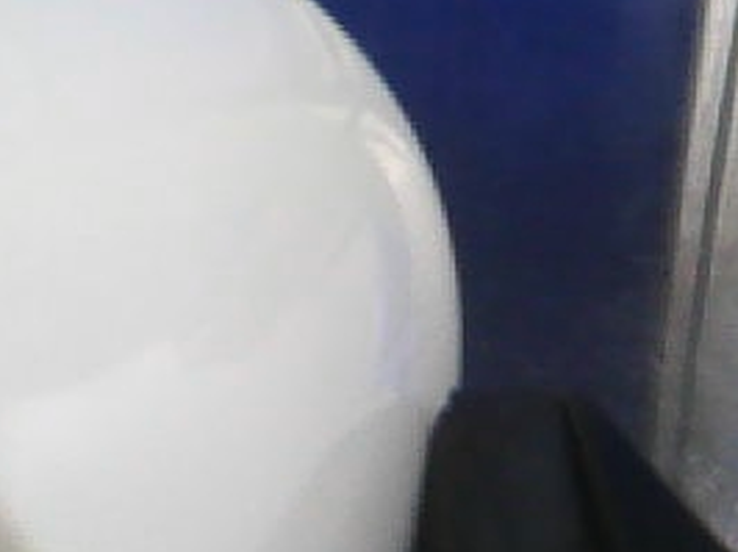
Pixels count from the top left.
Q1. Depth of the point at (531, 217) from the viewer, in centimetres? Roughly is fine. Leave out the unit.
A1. 40

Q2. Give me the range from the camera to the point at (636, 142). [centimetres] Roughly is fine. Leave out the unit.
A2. 41

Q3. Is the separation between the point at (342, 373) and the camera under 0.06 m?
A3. No

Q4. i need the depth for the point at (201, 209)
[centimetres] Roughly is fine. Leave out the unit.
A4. 9

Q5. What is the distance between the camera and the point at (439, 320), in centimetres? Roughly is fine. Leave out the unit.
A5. 12

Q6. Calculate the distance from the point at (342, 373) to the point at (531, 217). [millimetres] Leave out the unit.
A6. 307

